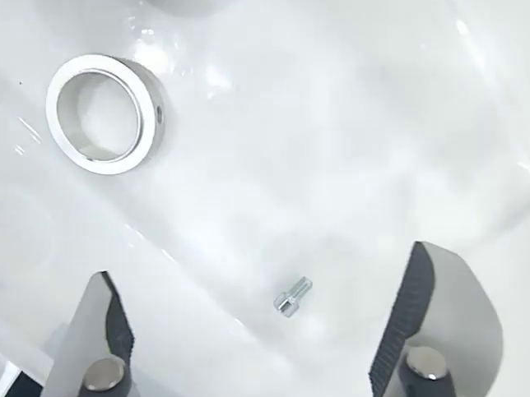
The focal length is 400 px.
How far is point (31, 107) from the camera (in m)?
0.185
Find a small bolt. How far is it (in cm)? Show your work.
Position in the image: (293, 293)
Opposite edges: (279, 311), (310, 280)
Span in pixels = √((310 - 279)² + (311 - 280)²) = 44 px
Actual span ≈ 2.4 cm
Depth = focal length × actual span / span in pixels = 400 × 2.4 / 44 = 21.8 cm
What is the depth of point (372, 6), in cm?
15.8
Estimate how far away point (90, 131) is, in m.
0.187
